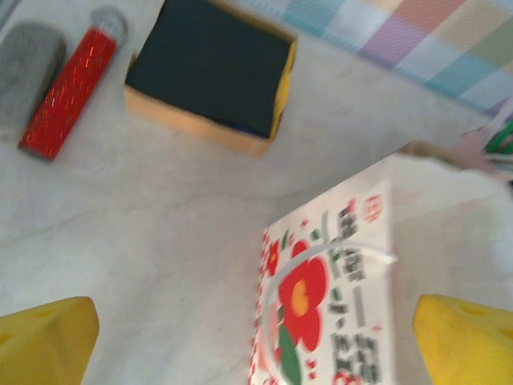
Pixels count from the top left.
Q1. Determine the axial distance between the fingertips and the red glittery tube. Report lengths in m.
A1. 0.34 m

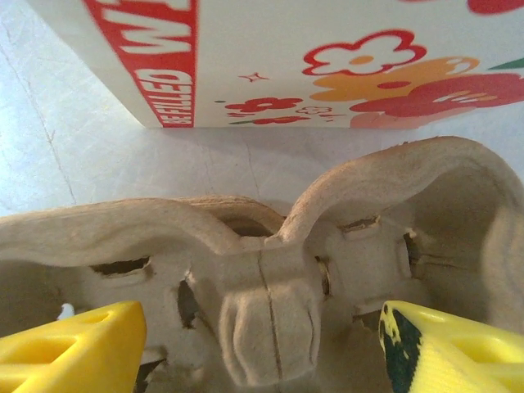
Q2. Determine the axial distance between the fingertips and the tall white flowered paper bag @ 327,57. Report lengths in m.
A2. 0.03 m

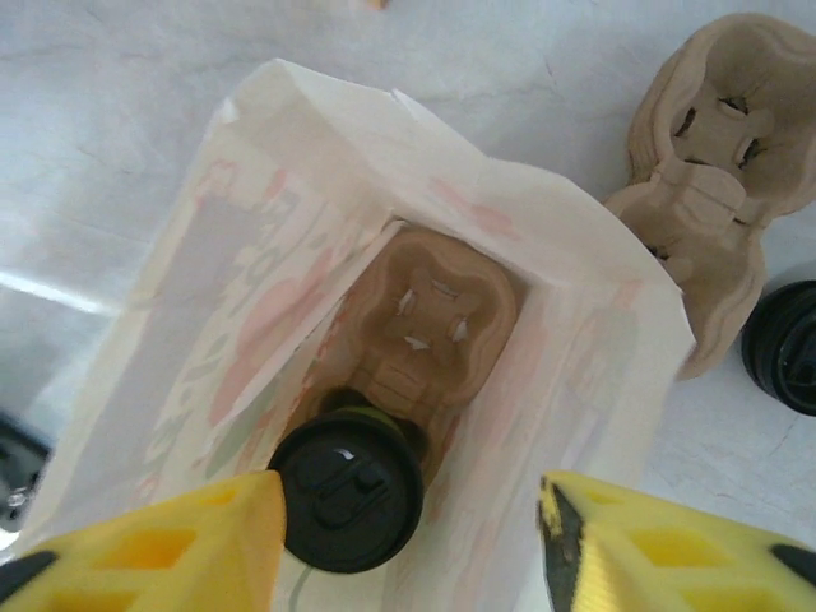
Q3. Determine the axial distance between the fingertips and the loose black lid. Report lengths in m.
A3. 0.23 m

